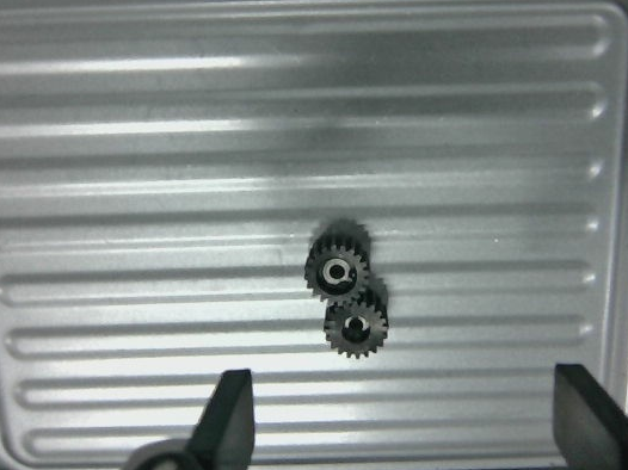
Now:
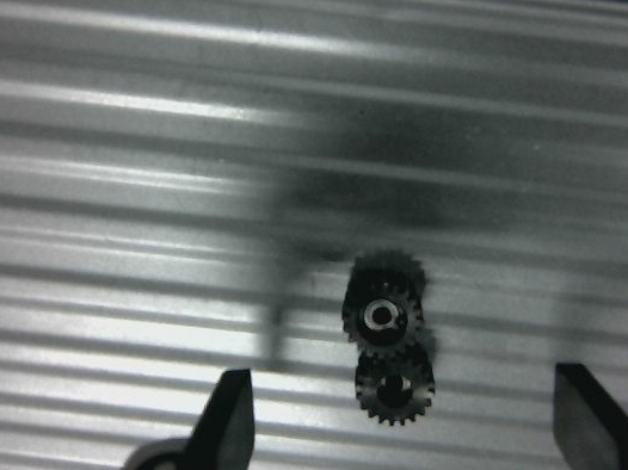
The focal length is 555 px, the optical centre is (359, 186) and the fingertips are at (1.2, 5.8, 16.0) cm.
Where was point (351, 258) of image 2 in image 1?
[308, 229]
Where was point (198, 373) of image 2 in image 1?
[199, 341]
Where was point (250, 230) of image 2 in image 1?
[221, 219]
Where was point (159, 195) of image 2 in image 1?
[143, 200]
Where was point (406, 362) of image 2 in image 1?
[360, 304]
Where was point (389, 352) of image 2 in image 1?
[346, 299]
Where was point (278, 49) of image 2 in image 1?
[220, 69]
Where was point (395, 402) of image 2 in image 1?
[357, 338]
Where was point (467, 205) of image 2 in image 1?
[394, 174]
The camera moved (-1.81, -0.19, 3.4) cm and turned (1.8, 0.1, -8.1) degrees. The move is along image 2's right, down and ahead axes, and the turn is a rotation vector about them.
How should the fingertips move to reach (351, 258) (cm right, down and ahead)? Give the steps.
Same point in image 1: (308, 229)
Lens distortion: small
Corrected for the turn = (308, 229) rotated by (-1.8, -0.1, 8.1) degrees = (300, 239)
Shift in x = 300 - 351 = -51 px
Pixels from centre = 300 - 359 = -59 px
Depth = (focal length * move right - pixels from centre * move ahead) / shift = (555 * (-1.81) - (-59) * 3.4) / (-51) = (-1004.55 - (-200.6)) / (-51) = -803.95 / (-51) = 15.8 cm
Right of the camera = (x - centre x) * depth / focal length = (351 - 359) * 15.8 / 555 = -0.2 cm
Down from the camera = (y - centre y) * depth / focal length = (258 - 186) * 15.8 / 555 = 2.0 cm
Offset = (right, down, depth) - fingertips = (-0.2, 2.0, 15.8) - (1.2, 5.8, 16.0) = (-1.4, -3.8, -0.2) cm
If I closed now, would that point be between the fingertips? no
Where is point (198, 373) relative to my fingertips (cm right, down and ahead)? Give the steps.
Same point in image 1: (199, 341)
Lens distortion: small
Corrected for the turn = (199, 341) rotated by (-1.8, -0.1, 8.1) degrees = (175, 336)
Shift in y = 336 - 373 = -37 px
Pixels from centre = 336 - 186 = 150 px
Depth = (focal length * move down - pixels from centre * move ahead) / shift = (555 * (-0.19) - 150 * 3.4) / (-37) = (-105.45 - 510) / (-37) = -615.45 / (-37) = 16.6 cm
Right of the camera = (x - centre x) * depth / focal length = (198 - 359) * 16.6 / 555 = -4.8 cm
Down from the camera = (y - centre y) * depth / focal length = (373 - 186) * 16.6 / 555 = 5.6 cm
Offset = (right, down, depth) - fingertips = (-4.8, 5.6, 16.6) - (1.2, 5.8, 16.0) = (-6.0, -0.2, 0.6) cm
If I closed now, would that point be between the fingertips? no
